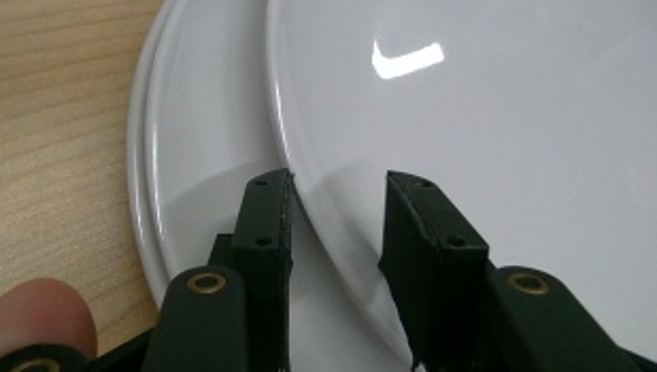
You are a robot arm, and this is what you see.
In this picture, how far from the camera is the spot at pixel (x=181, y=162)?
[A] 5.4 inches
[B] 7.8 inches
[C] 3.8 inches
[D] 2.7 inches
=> C
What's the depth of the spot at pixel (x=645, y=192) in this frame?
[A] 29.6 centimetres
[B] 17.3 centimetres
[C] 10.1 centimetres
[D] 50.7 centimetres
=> B
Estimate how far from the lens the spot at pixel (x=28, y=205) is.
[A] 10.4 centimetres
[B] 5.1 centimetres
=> A
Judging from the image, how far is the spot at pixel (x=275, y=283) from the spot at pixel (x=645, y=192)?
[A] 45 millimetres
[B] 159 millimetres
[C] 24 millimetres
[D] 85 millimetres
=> B
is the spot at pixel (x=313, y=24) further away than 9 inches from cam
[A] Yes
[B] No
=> B
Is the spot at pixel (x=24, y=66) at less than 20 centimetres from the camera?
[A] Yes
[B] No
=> A
